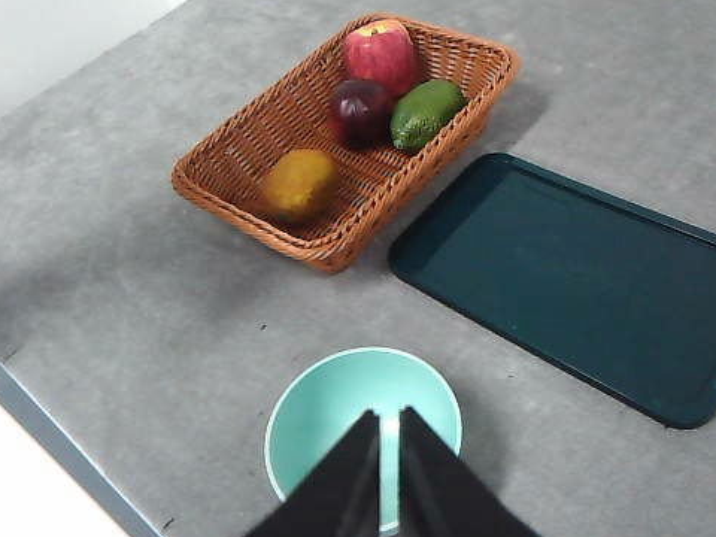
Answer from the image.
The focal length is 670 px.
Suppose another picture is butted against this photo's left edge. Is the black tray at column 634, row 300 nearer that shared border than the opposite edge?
no
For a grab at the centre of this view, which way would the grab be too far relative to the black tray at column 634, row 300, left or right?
left
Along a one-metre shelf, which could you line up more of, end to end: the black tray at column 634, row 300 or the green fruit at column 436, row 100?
the green fruit
